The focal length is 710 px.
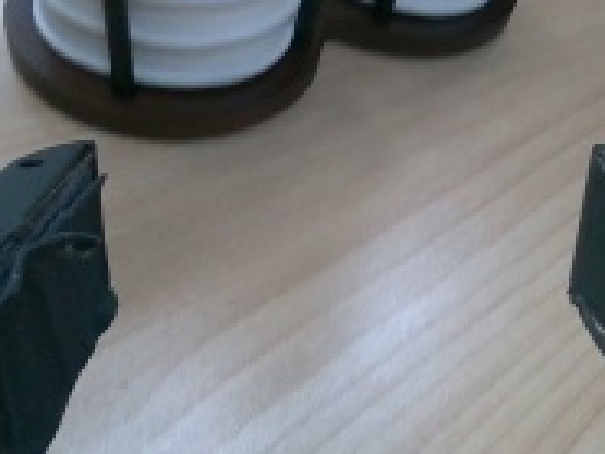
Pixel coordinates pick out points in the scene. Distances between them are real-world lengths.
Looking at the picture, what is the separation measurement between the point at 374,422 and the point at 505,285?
0.061 metres

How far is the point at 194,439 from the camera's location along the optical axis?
0.159 m

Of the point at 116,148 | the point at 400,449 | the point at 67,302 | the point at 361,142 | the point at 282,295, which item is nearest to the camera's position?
the point at 67,302

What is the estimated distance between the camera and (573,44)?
0.291 meters

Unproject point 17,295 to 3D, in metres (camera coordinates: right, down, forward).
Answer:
(-0.031, 0.007, 0.077)

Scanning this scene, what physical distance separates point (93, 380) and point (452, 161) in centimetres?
13.2

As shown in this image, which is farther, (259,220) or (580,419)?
(259,220)

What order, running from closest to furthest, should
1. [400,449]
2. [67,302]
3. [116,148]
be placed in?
[67,302]
[400,449]
[116,148]

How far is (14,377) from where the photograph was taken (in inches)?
3.02

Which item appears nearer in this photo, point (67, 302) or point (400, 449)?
point (67, 302)

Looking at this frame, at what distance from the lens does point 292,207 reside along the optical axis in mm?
206

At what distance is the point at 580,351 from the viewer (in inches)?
7.67

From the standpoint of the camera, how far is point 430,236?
210mm

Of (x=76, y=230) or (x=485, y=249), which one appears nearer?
(x=76, y=230)

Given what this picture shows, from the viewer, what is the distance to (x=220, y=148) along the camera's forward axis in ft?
0.709

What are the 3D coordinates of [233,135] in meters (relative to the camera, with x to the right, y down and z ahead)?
(-0.022, -0.029, 0.220)

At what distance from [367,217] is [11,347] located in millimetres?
144

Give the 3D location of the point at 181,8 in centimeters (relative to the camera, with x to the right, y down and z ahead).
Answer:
(-3.3, -5.9, 18.9)

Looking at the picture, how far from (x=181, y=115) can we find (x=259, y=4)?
4.0 cm

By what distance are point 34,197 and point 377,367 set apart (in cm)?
11.3

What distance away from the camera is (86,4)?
0.631 feet

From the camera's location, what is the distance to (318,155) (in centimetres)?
22.2

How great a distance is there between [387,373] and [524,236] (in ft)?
0.227
